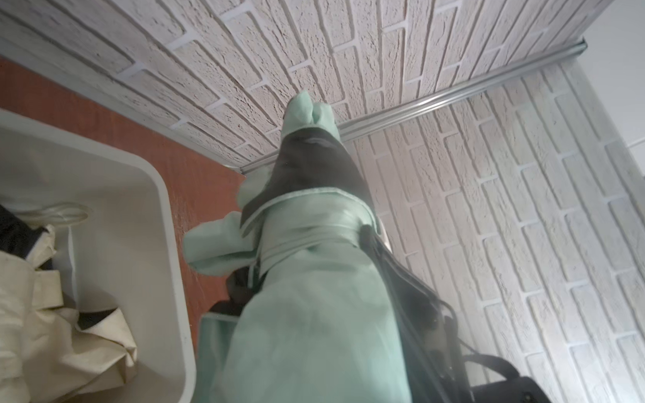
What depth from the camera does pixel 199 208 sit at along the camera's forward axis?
531mm

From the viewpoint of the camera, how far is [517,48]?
23.35 inches

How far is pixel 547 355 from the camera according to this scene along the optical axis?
557mm

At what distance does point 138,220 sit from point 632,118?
3.066 feet

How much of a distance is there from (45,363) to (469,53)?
781mm

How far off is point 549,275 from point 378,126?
0.532 m

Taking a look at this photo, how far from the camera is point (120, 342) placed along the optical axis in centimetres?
23.2

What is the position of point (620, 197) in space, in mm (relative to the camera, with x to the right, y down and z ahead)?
(672, -9, 555)

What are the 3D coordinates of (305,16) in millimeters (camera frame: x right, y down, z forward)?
(-25, -270, 407)

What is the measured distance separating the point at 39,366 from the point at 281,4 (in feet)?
1.471

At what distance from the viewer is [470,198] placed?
0.644 m

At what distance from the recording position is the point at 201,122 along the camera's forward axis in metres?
0.577

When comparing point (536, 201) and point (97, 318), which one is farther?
point (536, 201)

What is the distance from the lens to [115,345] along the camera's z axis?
227 mm

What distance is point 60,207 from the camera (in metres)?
0.255

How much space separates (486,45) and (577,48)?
0.268 metres

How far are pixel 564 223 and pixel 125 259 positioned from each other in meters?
0.816

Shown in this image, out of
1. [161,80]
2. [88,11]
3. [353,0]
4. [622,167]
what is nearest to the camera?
[88,11]

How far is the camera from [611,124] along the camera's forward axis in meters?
0.580

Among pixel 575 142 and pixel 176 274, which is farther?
pixel 575 142

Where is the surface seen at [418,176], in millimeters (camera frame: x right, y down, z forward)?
(260, -61, 689)

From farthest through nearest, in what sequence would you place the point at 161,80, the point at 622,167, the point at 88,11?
the point at 622,167, the point at 161,80, the point at 88,11
